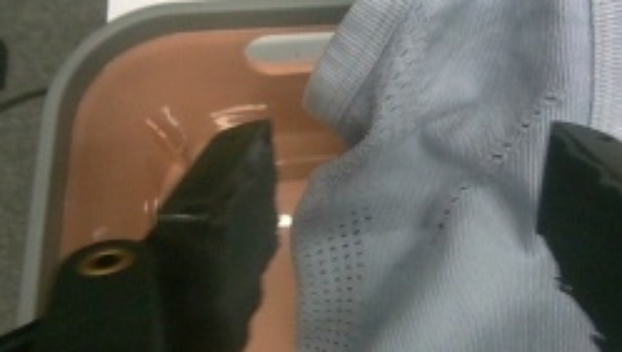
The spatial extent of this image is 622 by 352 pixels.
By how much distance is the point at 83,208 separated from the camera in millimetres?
173

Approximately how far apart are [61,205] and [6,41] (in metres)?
0.999

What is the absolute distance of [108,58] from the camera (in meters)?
0.175

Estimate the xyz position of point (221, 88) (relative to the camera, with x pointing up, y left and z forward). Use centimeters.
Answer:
(3.4, 3.4, 21.0)

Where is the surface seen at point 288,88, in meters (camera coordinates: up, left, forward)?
(0.035, 0.009, 0.216)

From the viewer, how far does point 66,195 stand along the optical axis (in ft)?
0.535

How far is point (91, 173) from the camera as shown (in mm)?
179

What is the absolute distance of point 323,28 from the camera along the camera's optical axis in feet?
0.604

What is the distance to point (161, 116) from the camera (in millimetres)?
213

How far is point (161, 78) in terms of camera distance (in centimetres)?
19.6

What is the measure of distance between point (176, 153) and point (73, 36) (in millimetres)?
889

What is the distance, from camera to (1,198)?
0.917 m

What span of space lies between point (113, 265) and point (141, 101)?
136 mm

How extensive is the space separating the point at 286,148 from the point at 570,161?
0.543ft

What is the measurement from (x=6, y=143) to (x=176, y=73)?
877 mm

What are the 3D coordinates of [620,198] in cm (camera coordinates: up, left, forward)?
(-0.3, -4.6, 7.6)

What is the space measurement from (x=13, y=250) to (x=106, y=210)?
812 mm

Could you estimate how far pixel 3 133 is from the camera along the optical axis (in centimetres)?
95.1
